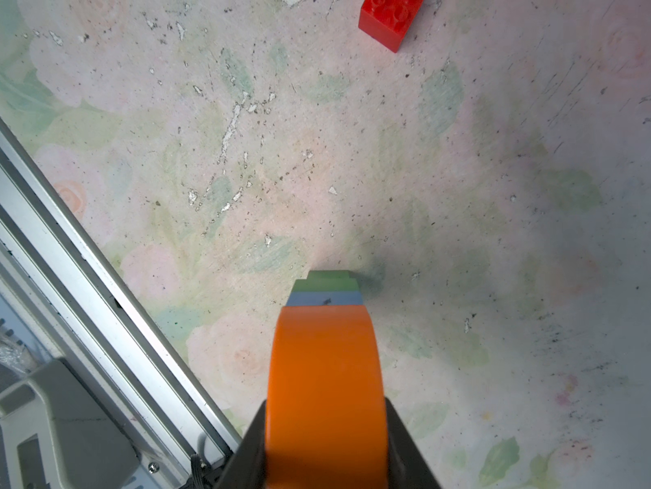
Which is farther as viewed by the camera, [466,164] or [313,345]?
[466,164]

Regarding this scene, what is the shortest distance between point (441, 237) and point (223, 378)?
0.213 m

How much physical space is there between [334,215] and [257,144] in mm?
77

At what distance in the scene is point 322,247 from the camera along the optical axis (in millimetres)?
219

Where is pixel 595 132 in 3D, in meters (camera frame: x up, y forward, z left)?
(0.077, 0.210, -0.200)

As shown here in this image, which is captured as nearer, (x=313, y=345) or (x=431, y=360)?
(x=313, y=345)

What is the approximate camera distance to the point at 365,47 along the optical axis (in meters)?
0.202

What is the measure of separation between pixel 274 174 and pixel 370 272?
0.104 meters

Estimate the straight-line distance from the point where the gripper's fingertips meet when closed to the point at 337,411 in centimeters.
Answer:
2.7

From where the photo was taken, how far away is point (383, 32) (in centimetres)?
18.8

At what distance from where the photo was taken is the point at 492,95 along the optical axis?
206 millimetres

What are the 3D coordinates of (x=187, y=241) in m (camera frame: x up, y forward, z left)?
(0.002, 0.219, 0.111)

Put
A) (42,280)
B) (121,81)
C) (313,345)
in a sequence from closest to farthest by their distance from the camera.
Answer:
(313,345), (121,81), (42,280)

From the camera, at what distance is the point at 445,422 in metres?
0.240

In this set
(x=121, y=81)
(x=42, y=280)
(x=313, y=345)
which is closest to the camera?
(x=313, y=345)

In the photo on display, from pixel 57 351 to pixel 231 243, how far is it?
183mm

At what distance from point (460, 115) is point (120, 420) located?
373 mm

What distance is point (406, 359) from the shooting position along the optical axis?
232mm

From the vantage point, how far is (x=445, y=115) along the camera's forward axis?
20.8cm

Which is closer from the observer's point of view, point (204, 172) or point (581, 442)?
point (204, 172)

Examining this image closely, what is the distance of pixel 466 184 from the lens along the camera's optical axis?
214mm

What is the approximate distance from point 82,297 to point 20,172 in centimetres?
10.2

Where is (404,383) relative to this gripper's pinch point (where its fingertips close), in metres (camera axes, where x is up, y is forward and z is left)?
(-0.058, 0.141, -0.069)

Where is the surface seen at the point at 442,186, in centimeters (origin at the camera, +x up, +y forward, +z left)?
(4.1, 21.4, -8.9)

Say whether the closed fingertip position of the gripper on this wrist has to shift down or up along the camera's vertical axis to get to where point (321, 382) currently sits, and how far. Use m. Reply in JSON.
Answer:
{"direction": "up", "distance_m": 0.019}

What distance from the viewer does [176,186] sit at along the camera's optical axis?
0.213 meters

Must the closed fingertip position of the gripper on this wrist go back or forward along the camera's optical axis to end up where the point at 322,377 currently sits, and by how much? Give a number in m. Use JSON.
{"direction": "back", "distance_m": 0.020}
